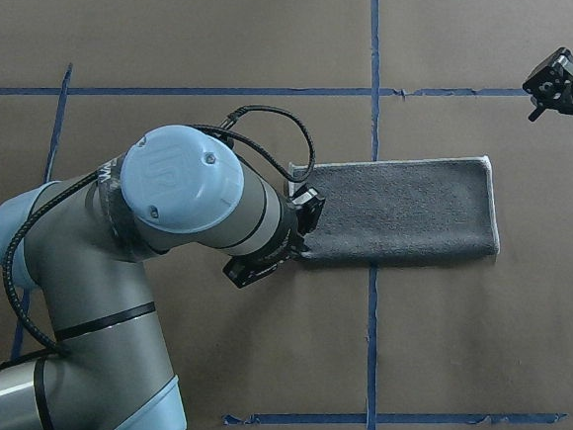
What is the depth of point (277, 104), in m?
0.89
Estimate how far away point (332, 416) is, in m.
0.76
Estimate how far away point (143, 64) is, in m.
0.91
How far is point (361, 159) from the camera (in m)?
0.85
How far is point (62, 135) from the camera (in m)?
0.87
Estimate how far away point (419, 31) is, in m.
0.93
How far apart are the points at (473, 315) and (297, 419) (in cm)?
22.7
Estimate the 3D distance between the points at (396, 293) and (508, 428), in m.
0.19
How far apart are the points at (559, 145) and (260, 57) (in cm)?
40.7
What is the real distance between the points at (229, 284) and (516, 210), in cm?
35.2
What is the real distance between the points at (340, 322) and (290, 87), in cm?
31.2
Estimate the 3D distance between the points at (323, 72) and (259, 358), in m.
0.37
